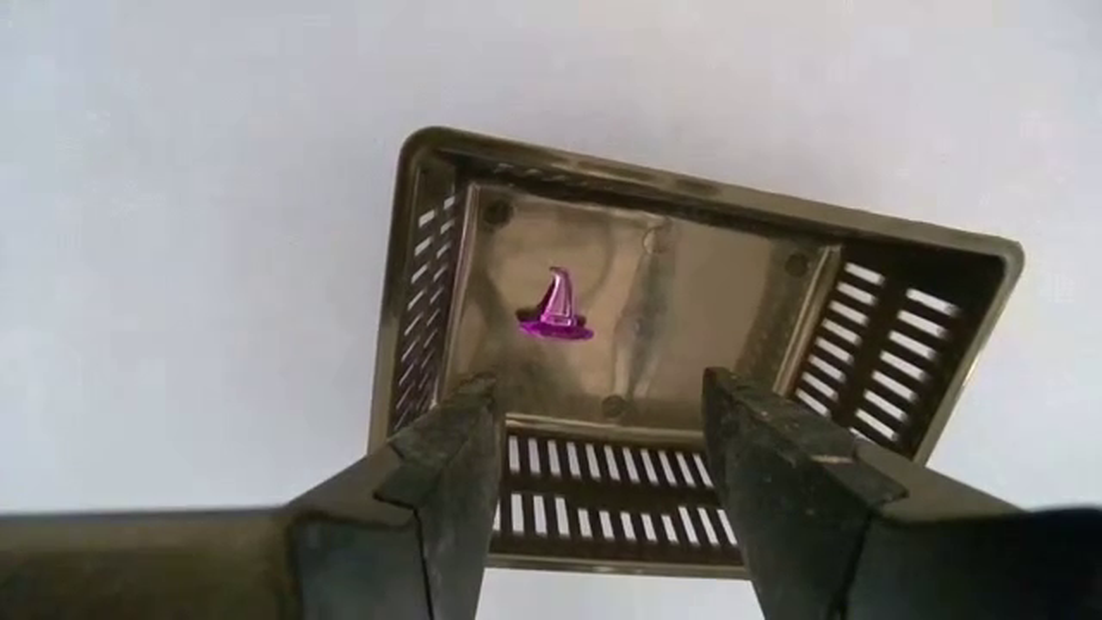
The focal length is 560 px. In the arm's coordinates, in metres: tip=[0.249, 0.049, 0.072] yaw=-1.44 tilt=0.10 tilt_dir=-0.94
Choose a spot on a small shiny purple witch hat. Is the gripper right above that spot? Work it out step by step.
Small shiny purple witch hat: pixel (553, 321)
Going straight down, the gripper lands at: (564, 300)
Gap right in the picture ≈ -0.003 m
Gap up in the picture ≈ -0.007 m
Picture right, in the arm's axes = (cos(yaw), sin(yaw)) = (cos(-1.44), sin(-1.44)) = (0.130, -0.991)
Picture up, in the arm's axes = (-sin(yaw), cos(yaw)) = (0.991, 0.130)
Move = gap right × picture right + gap up × picture up = -0.003 × (0.130, -0.991) + (-0.007) × (0.991, 0.130) = (-0.007, 0.002) m
Target = tip + move = (0.249, 0.049) + (-0.007, 0.002) = (0.242, 0.051) m
Length of the move = √((-0.007)² + 0.002²) = 0.007 m
Lined up (within 0.02 m)? 0.007 < 0.02, so yes
